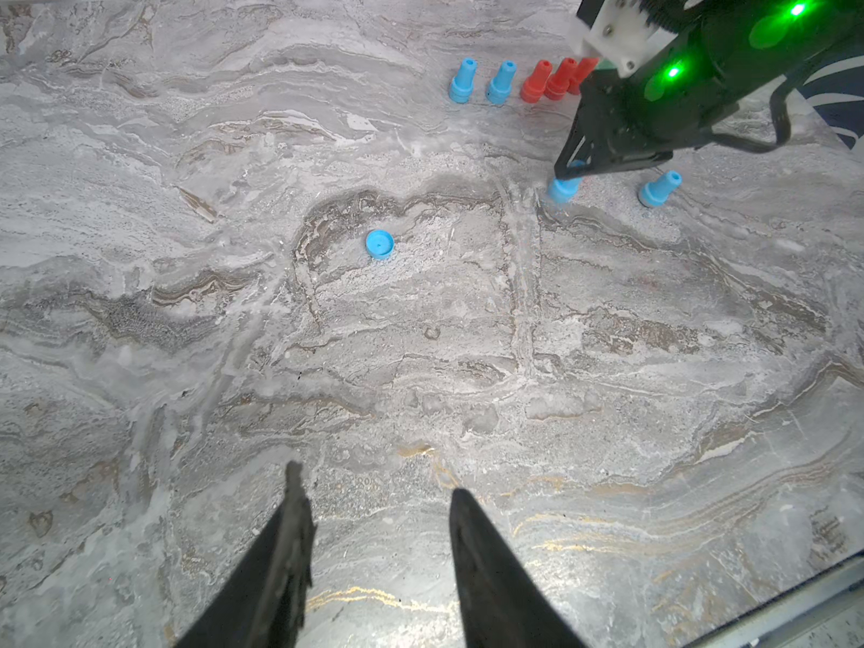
What's the remaining forward stroke to the blue cap at (379,244), in centimetres?
=> 26.6
